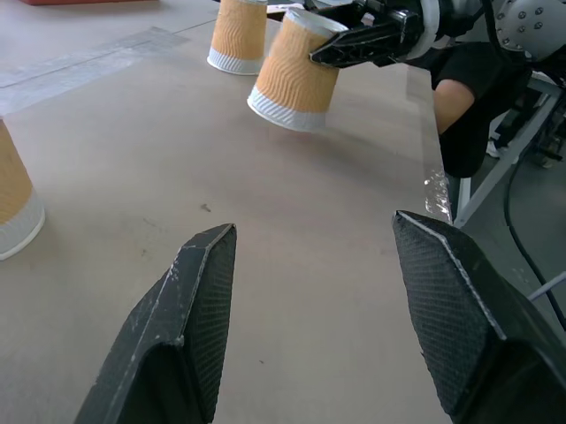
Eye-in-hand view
1. What's the depth to the held cup at 295,75, in millimetres? Just the number.
281
2. What's the distance to pixel 309,191 from the camera position, in millimetres? Just the number.
273
3. I want to know how far the held cup at 295,75 is from pixel 442,85. (in millimetres) Just the number.
650
4. How far from the camera would you say pixel 340,357 is, in millimetres? Just the number.
170
5. What's the z-distance of pixel 332,74 from the camera, in millimetres? Just the number.
289
